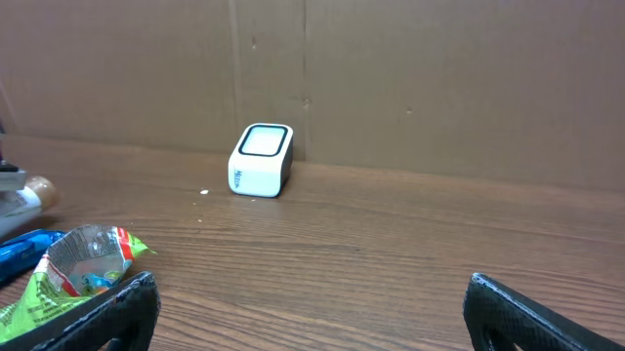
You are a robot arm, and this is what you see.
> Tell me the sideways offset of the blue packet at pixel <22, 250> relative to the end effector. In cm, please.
About 32.2 cm left.
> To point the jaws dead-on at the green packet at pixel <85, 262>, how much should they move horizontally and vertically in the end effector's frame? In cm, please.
Go 22.1 cm left and 13.6 cm down.
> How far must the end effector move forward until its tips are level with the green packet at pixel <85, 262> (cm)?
Around 17.0 cm forward.
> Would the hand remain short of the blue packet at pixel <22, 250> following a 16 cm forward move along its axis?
yes
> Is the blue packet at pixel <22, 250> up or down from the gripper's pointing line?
Move down.
